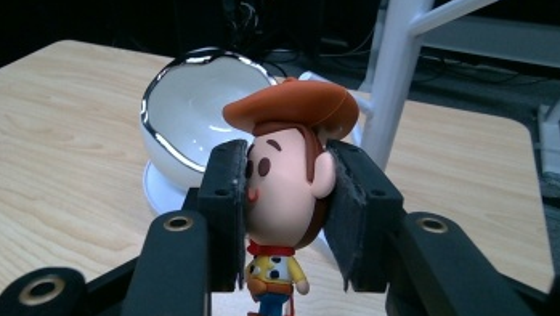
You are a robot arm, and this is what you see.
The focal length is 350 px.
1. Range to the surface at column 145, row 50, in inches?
That's 62.8 in.
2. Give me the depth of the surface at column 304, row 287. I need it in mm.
Approximately 79 mm.
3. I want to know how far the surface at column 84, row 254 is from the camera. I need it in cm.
Roughly 29.4 cm.
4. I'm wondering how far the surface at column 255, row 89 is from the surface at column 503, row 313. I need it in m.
They're about 0.303 m apart.
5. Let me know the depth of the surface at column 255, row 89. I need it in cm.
I'd say 33.5 cm.
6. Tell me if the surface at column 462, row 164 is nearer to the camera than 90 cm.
Yes
